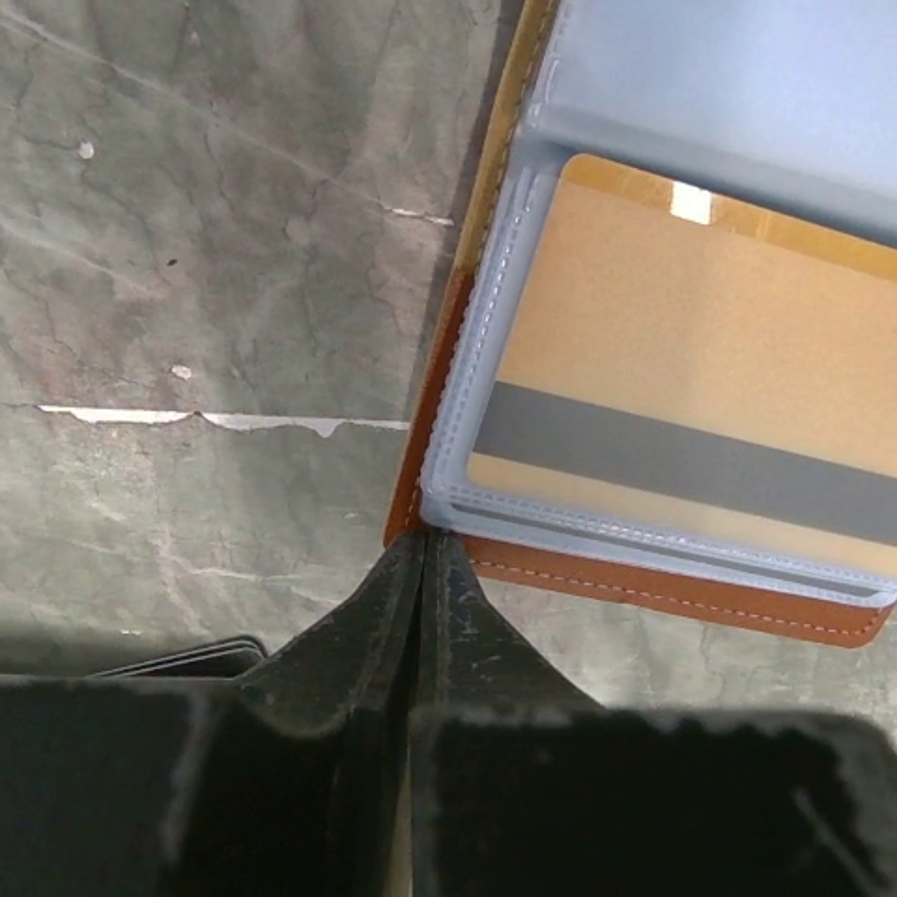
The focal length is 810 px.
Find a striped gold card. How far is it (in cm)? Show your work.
Position in the image: (759, 391)
Endpoints: (723, 540), (821, 226)
Size in the image = sqrt((821 - 723)^2 + (540 - 226)^2) = 329 px
True size: about 5.4 cm
Depth = focal length * true size / size in the image = 810 * 5.4 / 329 = 13.3 cm
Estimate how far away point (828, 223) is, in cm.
11.9
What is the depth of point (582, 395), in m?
0.13
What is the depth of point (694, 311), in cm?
12.2
